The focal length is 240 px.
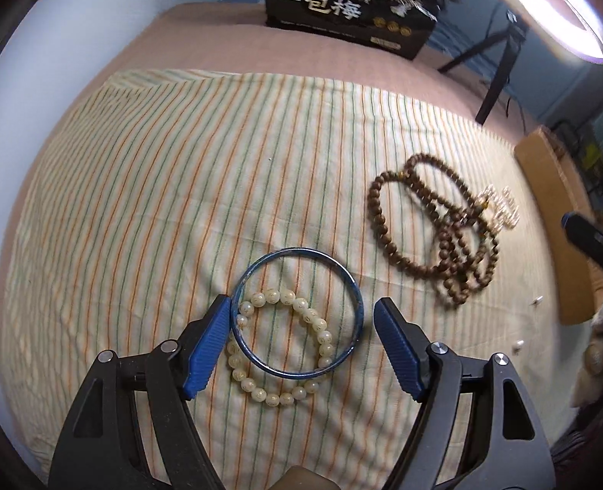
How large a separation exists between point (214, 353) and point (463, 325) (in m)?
0.15

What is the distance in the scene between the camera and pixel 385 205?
0.15m

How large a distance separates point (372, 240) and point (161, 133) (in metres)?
0.17

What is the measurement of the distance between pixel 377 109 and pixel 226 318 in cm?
20.2

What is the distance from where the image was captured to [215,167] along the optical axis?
0.455ft

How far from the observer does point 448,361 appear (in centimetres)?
6.3

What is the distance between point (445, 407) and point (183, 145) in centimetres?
19.4

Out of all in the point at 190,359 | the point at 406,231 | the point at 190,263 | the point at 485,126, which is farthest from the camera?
the point at 485,126

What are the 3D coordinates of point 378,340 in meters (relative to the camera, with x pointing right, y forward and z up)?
(0.043, 0.122, -0.054)

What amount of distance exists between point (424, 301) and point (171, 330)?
0.489 feet

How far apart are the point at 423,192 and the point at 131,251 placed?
19.9cm

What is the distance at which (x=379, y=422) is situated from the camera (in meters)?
0.11

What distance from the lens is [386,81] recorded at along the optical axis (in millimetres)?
207

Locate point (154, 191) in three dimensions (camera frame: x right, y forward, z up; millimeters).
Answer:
(-94, 128, 33)

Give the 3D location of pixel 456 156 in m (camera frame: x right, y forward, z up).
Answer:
(0.149, 0.180, 0.084)

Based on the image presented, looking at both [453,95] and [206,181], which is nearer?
[206,181]

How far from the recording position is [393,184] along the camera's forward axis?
157 mm

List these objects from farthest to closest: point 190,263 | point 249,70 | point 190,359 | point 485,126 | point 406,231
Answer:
point 485,126 > point 249,70 > point 406,231 > point 190,263 > point 190,359

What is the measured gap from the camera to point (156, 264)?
11.6 centimetres

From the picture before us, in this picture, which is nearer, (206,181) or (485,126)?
(206,181)

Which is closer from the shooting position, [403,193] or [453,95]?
[403,193]

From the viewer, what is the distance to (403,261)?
0.14m

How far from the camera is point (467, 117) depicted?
22.0 cm
